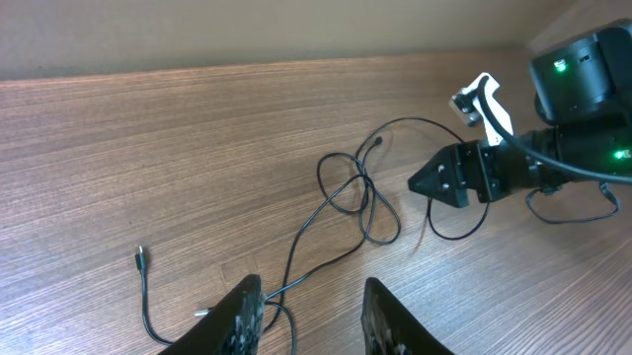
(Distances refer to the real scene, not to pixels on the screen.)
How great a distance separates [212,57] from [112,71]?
13.4 cm

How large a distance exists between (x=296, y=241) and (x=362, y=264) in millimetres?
90

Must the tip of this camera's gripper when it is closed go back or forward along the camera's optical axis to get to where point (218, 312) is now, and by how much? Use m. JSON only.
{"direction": "back", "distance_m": 0.026}

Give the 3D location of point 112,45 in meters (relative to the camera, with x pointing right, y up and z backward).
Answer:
(-0.253, 0.165, -0.393)

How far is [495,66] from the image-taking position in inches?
30.05

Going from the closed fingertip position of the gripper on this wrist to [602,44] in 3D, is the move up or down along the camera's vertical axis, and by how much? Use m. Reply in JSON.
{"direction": "up", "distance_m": 0.136}

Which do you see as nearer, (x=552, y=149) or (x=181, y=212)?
(x=552, y=149)

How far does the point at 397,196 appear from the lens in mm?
474

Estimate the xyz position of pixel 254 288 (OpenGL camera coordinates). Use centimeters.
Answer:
(-1.6, -2.9, -8.4)

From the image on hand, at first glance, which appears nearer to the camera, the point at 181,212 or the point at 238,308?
the point at 238,308

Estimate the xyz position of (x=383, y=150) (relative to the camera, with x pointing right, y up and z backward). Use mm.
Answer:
(107, 45, -509)

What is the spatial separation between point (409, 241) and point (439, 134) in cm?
23.1

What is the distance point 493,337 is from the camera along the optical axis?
16.48 inches

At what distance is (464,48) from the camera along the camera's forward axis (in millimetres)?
758

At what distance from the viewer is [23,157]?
33.1cm

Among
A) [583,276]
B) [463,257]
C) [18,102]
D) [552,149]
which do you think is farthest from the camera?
[583,276]

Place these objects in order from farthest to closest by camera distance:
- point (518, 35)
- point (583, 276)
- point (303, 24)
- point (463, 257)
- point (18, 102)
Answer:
point (518, 35), point (583, 276), point (303, 24), point (463, 257), point (18, 102)

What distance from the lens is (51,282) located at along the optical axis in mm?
291

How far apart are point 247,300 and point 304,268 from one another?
31.1cm

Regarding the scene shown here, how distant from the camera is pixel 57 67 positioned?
0.39 m

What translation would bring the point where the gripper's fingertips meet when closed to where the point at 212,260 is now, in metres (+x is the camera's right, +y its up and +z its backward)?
(-0.112, -0.056, -0.252)

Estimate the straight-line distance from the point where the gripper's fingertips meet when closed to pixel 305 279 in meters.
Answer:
0.29

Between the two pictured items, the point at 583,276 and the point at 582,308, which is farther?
the point at 583,276

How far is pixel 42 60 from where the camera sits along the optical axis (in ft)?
1.22

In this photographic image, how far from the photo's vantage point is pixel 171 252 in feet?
1.10

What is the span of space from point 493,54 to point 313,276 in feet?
2.43

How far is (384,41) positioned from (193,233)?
492 mm
